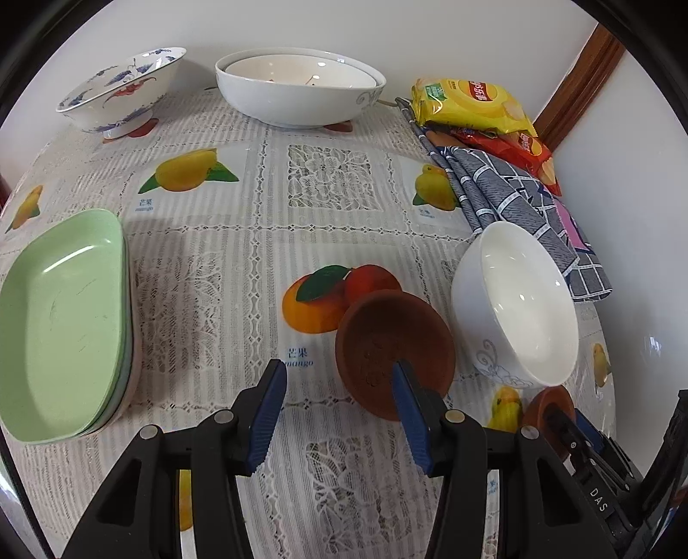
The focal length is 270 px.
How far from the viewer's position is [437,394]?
8.9 cm

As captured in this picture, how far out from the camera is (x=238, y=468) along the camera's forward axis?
0.06 m

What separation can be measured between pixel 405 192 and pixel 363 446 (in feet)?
0.71

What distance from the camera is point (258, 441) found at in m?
0.07

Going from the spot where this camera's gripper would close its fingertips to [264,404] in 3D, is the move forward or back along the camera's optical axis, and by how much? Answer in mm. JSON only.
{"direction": "back", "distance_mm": 44}

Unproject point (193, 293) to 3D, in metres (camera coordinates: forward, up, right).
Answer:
(0.147, 0.003, -0.091)

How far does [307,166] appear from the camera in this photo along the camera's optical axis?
0.704ft

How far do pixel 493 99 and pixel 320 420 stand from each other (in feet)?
1.41

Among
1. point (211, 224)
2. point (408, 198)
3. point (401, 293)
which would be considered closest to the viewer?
point (401, 293)

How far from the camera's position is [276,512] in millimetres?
108

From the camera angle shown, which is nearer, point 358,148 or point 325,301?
point 325,301

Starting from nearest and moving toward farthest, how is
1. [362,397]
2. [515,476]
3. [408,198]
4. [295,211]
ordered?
1. [515,476]
2. [362,397]
3. [295,211]
4. [408,198]

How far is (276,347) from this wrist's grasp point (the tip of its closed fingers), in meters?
0.04

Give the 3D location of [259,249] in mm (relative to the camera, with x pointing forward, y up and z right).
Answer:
(171, 34, -54)

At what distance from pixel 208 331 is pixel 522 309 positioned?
0.760 ft

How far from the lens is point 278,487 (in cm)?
11.5

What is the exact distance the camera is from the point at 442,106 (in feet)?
0.86

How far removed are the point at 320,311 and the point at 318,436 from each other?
75mm

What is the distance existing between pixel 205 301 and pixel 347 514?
15.3cm

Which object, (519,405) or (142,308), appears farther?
(519,405)

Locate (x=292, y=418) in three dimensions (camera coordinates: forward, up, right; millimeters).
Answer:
(134, -66, -26)

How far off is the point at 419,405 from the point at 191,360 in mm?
123

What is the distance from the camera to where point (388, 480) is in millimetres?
130

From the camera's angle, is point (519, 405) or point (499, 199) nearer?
point (519, 405)

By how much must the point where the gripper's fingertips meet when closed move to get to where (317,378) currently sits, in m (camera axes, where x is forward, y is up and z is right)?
(0.017, -0.010, -0.013)

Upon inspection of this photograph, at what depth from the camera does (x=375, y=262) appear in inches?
7.48

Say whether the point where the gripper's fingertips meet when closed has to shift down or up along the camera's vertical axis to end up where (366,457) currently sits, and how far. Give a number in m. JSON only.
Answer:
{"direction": "down", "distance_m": 0.057}
